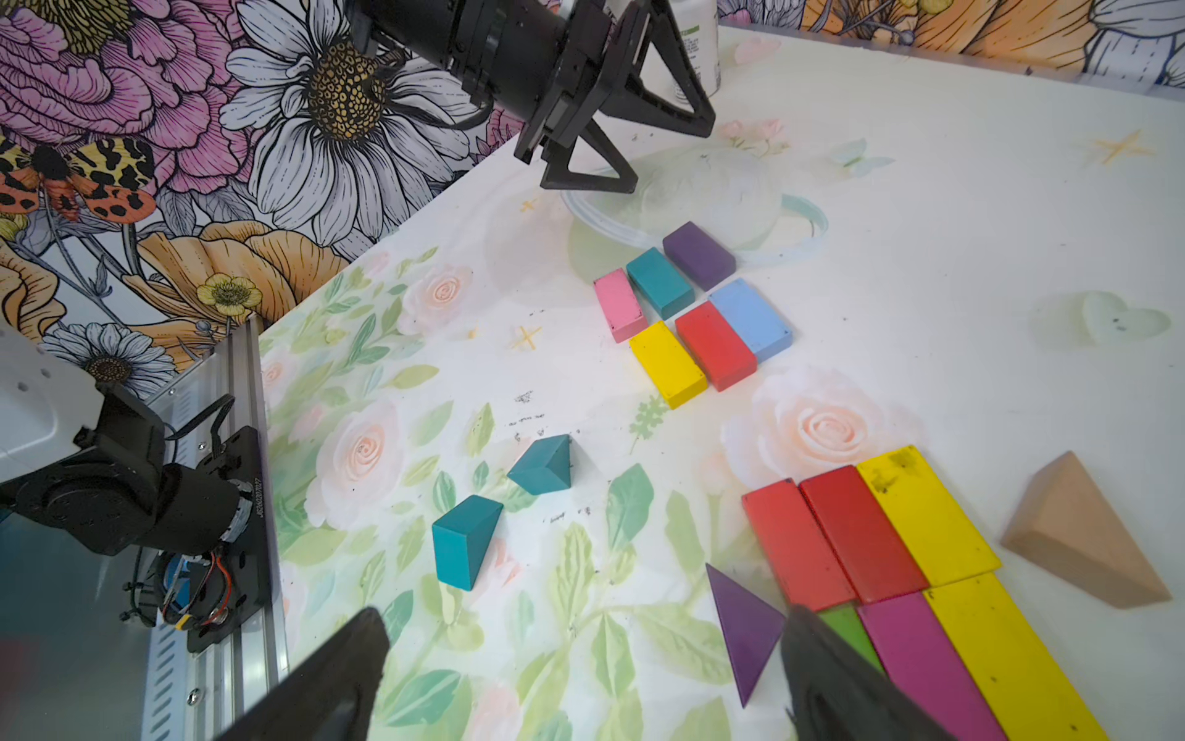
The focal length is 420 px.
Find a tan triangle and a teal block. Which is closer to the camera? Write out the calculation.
Tan triangle: at (1068, 531), depth ≈ 17.1 cm
Teal block: at (463, 531), depth ≈ 26.9 cm
Comparison: 17.1 < 26.9
Closer to the camera: tan triangle
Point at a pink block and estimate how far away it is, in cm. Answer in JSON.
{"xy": [923, 665], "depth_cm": 17.7}
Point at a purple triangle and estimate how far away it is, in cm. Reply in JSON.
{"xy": [750, 619], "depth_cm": 19.3}
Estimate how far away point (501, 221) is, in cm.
47.8
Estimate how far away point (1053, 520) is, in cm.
17.4
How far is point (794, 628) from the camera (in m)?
0.089
